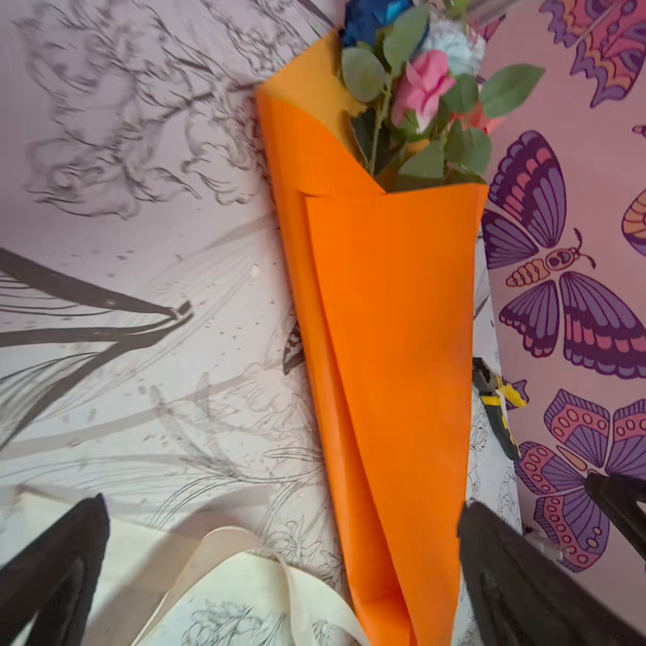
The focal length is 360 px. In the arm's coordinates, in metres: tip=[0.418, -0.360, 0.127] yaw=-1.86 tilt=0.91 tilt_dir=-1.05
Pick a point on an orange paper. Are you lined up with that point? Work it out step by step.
Orange paper: at (378, 250)
Spot straight below the gripper: (123, 454)
Offset right in the picture ≈ 0.158 m
Offset up in the picture ≈ 0.119 m
Picture right, in the arm's axes = (cos(yaw), sin(yaw)) = (cos(-1.86), sin(-1.86)) = (-0.285, -0.958)
Picture up, in the arm's axes = (-sin(yaw), cos(yaw)) = (0.958, -0.285)
Move = offset right * picture right + offset up * picture up = 0.158 * (-0.285, -0.958) + 0.119 * (0.958, -0.285) = (0.069, -0.185) m
Target = tip + move = (0.418, -0.360) + (0.069, -0.185) = (0.487, -0.545) m
Length of the move = sqrt(0.069^2 + (-0.185)^2) = 0.197 m
Lined up (within 0.02 m)? 0.197 >= 0.02, so no
